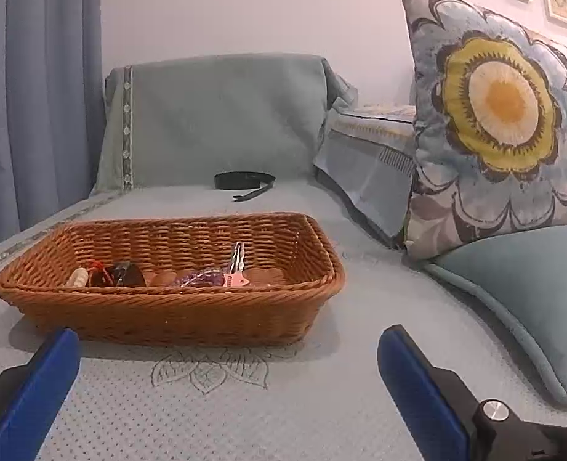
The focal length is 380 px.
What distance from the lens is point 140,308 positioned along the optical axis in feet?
0.812

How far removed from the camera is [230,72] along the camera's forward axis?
1.202 metres

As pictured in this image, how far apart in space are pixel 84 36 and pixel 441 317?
4.702ft

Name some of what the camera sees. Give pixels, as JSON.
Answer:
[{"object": "black band", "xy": [243, 181]}]

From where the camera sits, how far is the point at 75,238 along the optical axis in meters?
0.393

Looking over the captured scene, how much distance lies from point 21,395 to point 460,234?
0.452 m

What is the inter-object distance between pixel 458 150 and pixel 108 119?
1160 millimetres

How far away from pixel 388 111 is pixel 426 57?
1.429ft

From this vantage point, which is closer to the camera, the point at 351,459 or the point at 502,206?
the point at 351,459

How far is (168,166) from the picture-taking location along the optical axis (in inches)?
47.08

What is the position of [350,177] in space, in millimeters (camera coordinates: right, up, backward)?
(159, 124, -880)

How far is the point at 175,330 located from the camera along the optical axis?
0.897ft

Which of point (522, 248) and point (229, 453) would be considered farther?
point (522, 248)

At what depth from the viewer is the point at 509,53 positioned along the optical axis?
0.381 metres

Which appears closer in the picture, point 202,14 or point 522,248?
point 522,248

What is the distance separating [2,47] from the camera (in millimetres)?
645

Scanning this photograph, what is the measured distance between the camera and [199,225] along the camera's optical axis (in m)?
0.416

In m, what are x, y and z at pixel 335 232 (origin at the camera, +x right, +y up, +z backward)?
(0.087, -0.004, -0.630)
